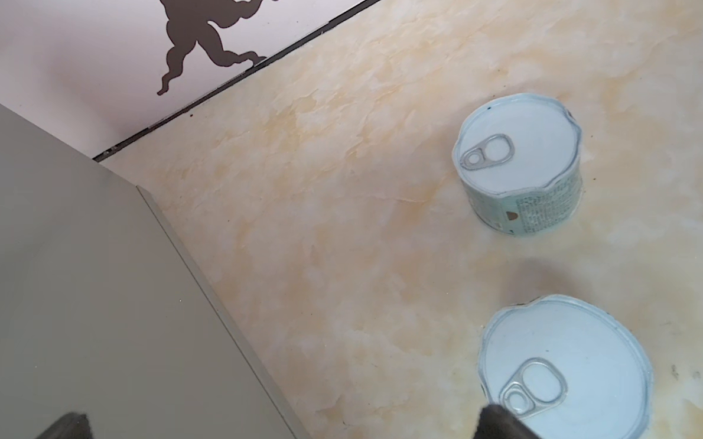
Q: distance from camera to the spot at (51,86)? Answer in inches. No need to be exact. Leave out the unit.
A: 22
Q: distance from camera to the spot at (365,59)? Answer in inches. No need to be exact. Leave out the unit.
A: 18
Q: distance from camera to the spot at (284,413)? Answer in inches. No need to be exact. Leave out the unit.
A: 13
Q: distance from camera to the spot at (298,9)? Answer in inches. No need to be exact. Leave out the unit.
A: 21
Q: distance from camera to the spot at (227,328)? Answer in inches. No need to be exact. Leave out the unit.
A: 15
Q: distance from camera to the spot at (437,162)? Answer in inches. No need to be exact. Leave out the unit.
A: 15
